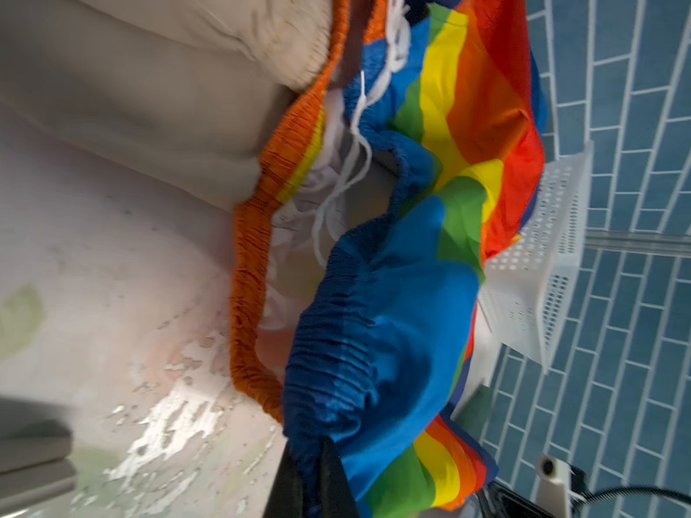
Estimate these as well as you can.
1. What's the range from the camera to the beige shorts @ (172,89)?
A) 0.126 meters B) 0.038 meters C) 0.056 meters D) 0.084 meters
A
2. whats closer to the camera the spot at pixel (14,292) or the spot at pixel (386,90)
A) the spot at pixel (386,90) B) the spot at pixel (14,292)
B
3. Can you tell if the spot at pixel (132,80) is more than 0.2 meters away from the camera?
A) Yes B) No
B
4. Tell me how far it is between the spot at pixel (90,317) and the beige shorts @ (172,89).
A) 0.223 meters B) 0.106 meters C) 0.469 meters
B
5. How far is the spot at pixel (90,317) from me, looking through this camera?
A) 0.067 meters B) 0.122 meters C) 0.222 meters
B
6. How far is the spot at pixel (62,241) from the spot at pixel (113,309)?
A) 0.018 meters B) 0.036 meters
B
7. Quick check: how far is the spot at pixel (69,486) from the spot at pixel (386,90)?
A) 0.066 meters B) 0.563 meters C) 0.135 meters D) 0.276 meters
D
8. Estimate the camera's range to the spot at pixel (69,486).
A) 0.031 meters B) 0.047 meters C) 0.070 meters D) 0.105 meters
D
